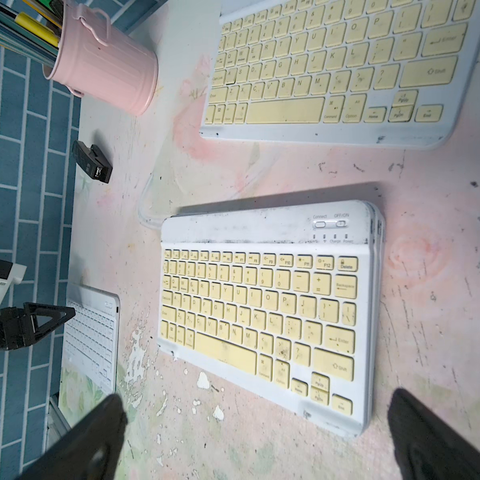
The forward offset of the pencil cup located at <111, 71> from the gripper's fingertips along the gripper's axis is 349 mm.
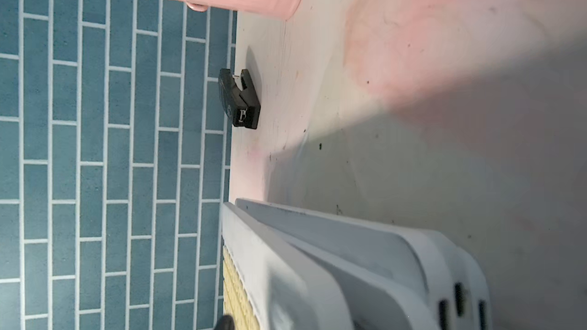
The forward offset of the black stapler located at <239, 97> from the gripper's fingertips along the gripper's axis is 280 mm.
